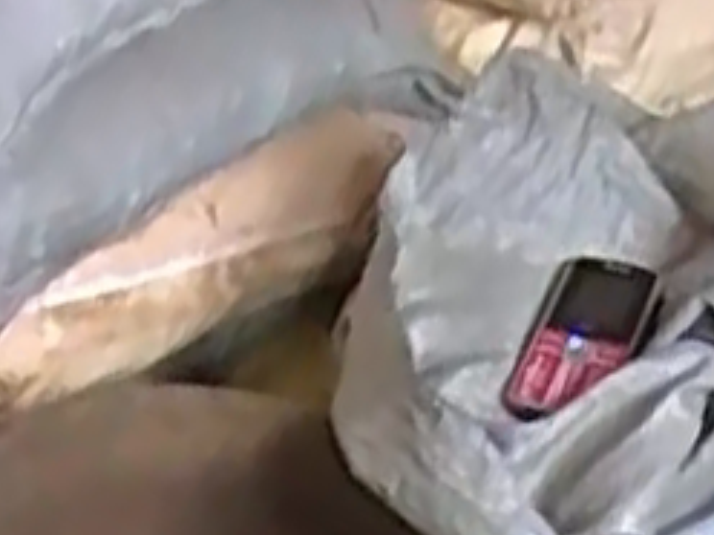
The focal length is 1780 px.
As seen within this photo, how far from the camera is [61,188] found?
938 millimetres

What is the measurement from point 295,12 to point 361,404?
311 millimetres

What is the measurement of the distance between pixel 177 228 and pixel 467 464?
322 millimetres

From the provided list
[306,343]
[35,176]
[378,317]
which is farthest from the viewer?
[306,343]

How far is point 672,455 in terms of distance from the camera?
83.3cm

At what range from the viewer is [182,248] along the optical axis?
1.036 m

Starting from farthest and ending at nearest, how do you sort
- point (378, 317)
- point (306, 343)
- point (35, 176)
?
point (306, 343) > point (35, 176) > point (378, 317)

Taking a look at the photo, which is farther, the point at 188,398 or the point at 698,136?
the point at 698,136

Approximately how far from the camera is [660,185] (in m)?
0.970

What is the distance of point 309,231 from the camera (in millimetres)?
1115

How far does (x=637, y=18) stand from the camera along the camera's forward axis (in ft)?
3.980

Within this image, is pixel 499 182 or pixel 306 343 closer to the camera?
pixel 499 182

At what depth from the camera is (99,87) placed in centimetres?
95.7

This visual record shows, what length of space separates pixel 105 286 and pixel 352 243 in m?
0.204

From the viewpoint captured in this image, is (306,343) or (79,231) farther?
(306,343)

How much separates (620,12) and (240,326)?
0.342 metres

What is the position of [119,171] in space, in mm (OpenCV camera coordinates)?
(-126, -52, 962)

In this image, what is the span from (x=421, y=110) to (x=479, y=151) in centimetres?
25.1

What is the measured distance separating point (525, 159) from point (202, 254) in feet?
0.693

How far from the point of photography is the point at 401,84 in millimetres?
1189

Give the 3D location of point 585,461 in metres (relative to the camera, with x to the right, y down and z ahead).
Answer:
(0.109, 0.092, 0.843)

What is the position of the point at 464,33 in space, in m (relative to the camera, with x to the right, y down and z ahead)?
(0.078, -0.170, 1.279)

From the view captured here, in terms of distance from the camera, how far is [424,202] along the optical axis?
37.76 inches
